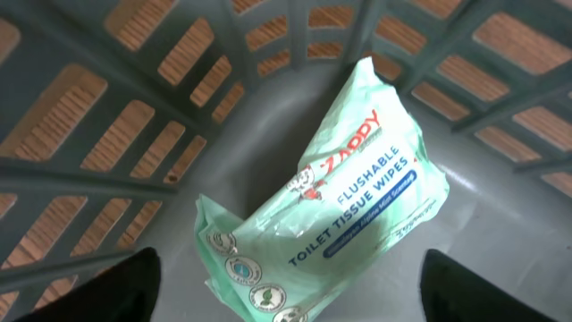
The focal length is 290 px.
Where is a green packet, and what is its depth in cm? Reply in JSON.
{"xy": [284, 258], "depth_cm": 10.9}
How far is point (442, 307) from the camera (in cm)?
8.1
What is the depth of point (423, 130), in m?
0.15
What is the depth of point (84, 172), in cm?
9.1
